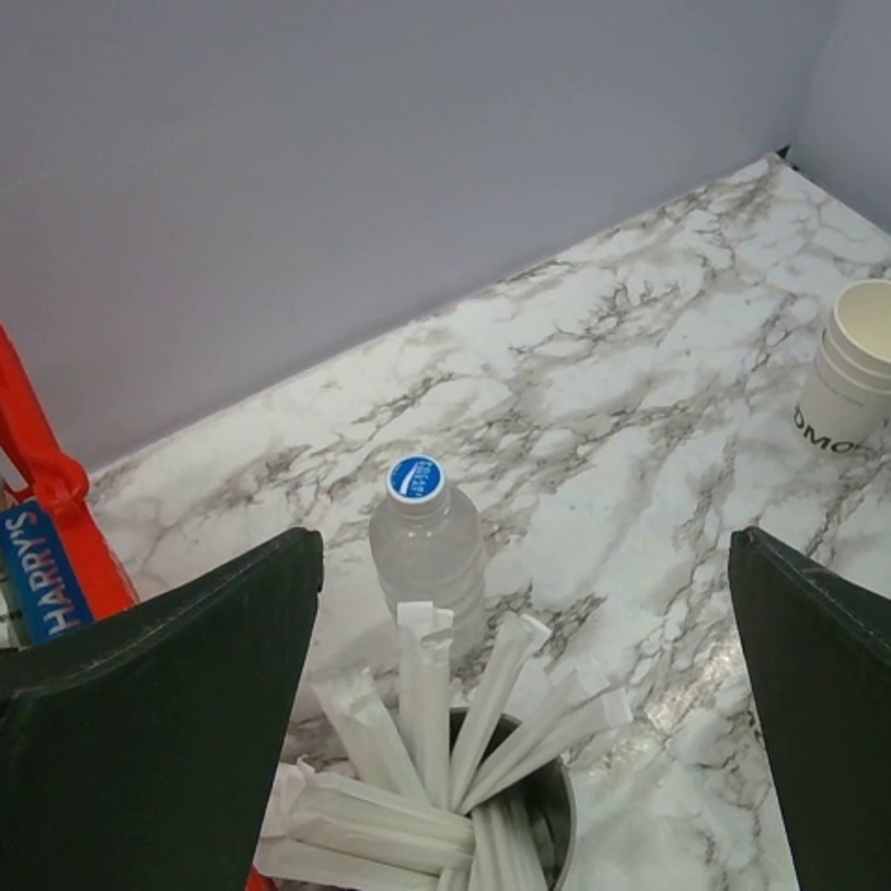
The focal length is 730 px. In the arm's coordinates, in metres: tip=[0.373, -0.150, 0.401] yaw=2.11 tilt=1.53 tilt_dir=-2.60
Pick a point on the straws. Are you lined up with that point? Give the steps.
Straws: at (440, 743)
Going straight down, the gripper lands at: (510, 820)
Gap right in the image ≈ -0.034 m
Gap up in the image ≈ 0.025 m
Image right, in the arm's axes = (cos(yaw), sin(yaw)) = (cos(2.11), sin(2.11)) = (-0.513, 0.858)
Image up, in the arm's axes = (-sin(yaw), cos(yaw)) = (-0.858, -0.513)
Move = gap right × image right + gap up × image up = -0.034 × (-0.513, 0.858) + 0.025 × (-0.858, -0.513) = (-0.004, -0.042) m
Target = tip + move = (0.373, -0.150) + (-0.004, -0.042) = (0.369, -0.192) m
Distance to move = √((-0.004)² + (-0.042)²) = 0.042 m
Lined up (within 0.02 m)? 0.042 ≥ 0.02, so no
